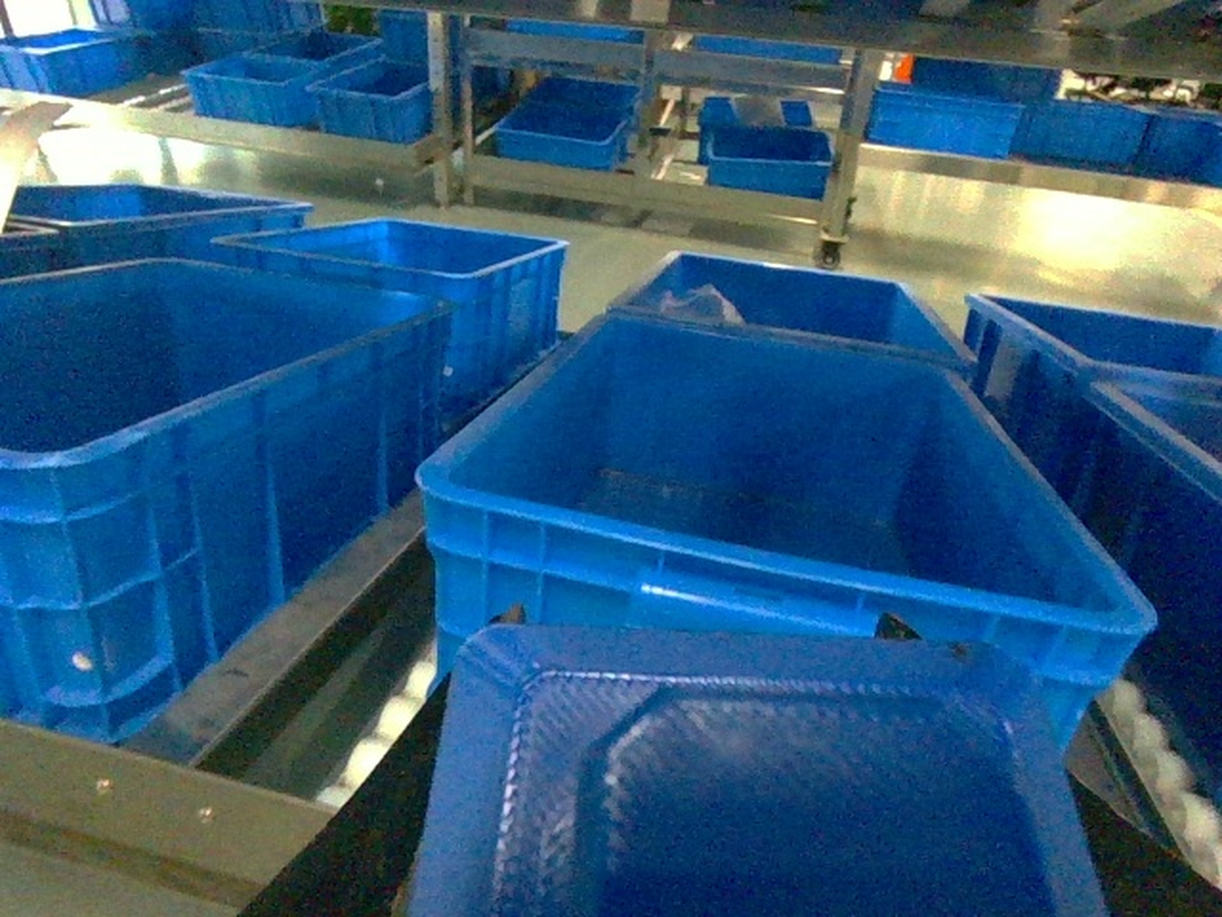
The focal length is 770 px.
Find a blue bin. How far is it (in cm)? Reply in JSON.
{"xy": [680, 476], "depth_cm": 75.2}
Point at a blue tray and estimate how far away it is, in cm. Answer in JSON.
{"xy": [791, 734], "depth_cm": 6.4}
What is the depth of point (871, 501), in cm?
71.6
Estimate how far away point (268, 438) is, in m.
0.454
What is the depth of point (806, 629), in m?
0.315
